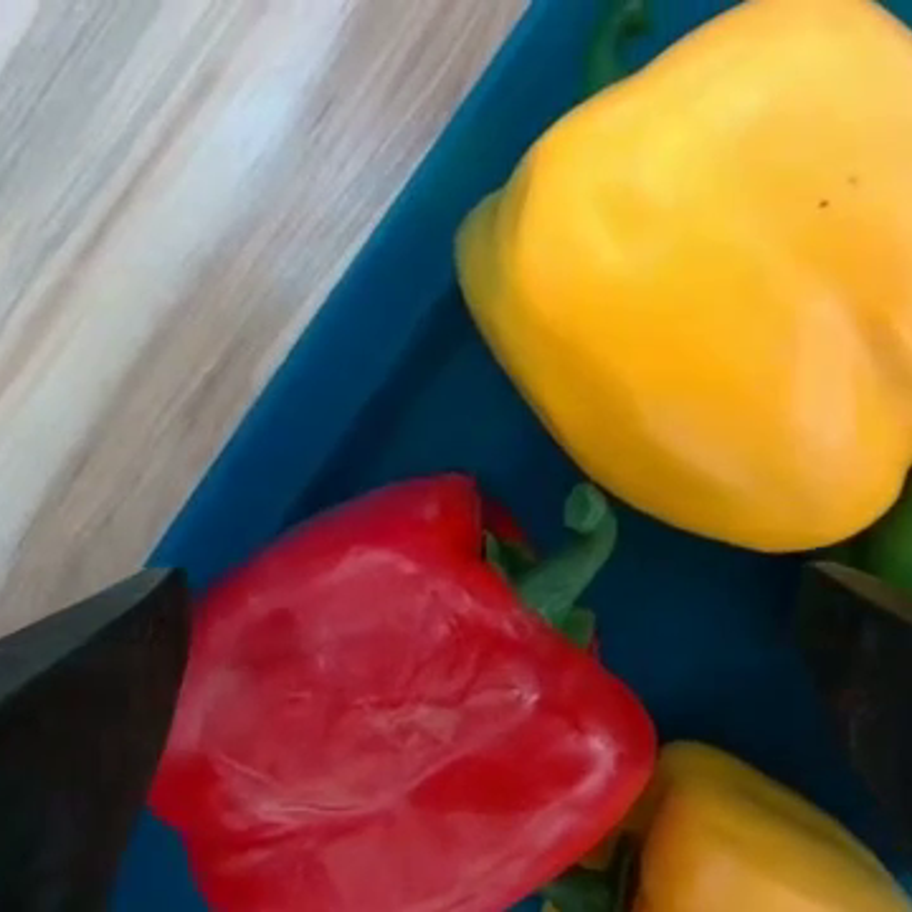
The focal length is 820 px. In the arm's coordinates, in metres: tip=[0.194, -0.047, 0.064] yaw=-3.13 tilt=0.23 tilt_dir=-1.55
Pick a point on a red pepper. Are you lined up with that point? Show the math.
Red pepper: at (388, 710)
Going straight down, the gripper lands at: (487, 583)
Gap right in the image ≈ -0.015 m
Gap up in the image ≈ -0.018 m
Image right, in the arm's axes = (cos(yaw), sin(yaw)) = (cos(-3.13), sin(-3.13)) = (-1.000, -0.012)
Image up, in the arm's axes = (-sin(yaw), cos(yaw)) = (0.012, -1.000)
Move = gap right × image right + gap up × image up = -0.015 × (-1.000, -0.012) + (-0.018) × (0.012, -1.000) = (0.015, 0.018) m
Goal = tip + move = (0.194, -0.047) + (0.015, 0.018) = (0.209, -0.029) m
Length of the move = √(0.015² + 0.018²) = 0.023 m
Lined up (within 0.02 m)? 0.023 ≥ 0.02, so no
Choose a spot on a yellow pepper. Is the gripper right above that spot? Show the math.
Yellow pepper: at (779, 267)
Going straight down, the gripper lands at: (487, 583)
Gap right in the image ≈ 0.038 m
Gap up in the image ≈ 0.046 m
Image right, in the arm's axes = (cos(yaw), sin(yaw)) = (cos(-3.13), sin(-3.13)) = (-1.000, -0.012)
Image up, in the arm's axes = (-sin(yaw), cos(yaw)) = (0.012, -1.000)
Move = gap right × image right + gap up × image up = 0.038 × (-1.000, -0.012) + 0.046 × (0.012, -1.000) = (-0.037, -0.046) m
Goal = tip + move = (0.194, -0.047) + (-0.037, -0.046) = (0.157, -0.093) m
Length of the move = √((-0.037)² + (-0.046)²) = 0.059 m
Lined up (within 0.02 m)? 0.059 ≥ 0.02, so no
